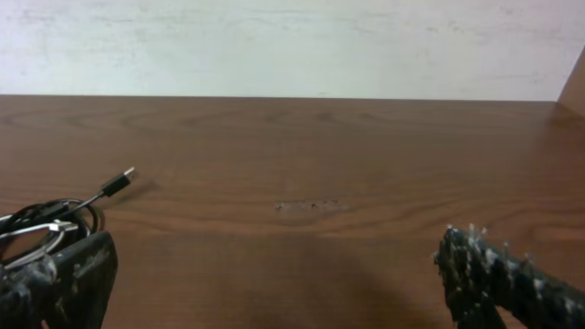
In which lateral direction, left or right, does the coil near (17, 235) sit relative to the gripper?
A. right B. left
B. left
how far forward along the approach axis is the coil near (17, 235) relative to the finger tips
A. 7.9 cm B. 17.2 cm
B. 17.2 cm
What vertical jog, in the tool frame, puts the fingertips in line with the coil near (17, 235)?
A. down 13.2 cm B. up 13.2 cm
A. down 13.2 cm
